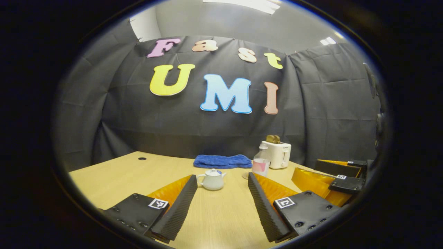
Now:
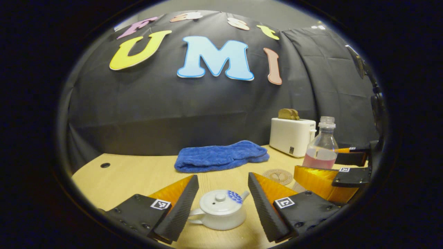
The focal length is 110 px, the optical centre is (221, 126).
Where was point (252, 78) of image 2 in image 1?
[250, 111]
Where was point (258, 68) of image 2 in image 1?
[257, 101]
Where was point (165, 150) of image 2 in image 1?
[187, 155]
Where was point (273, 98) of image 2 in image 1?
[269, 125]
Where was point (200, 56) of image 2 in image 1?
[215, 94]
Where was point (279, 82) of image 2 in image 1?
[275, 112]
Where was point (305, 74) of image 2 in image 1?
[301, 102]
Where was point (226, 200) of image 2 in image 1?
[214, 172]
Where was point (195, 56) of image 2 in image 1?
[212, 94]
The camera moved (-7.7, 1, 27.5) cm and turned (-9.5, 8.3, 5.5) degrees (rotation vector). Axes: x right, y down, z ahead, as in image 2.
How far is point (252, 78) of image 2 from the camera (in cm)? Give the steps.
Match in image 1: (250, 111)
Lens distortion: too large to triangulate
Depth by eye ≈ 52.6 cm
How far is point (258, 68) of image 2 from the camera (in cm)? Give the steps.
Match in image 1: (257, 101)
Lens distortion: too large to triangulate
Depth by eye ≈ 53.7 cm
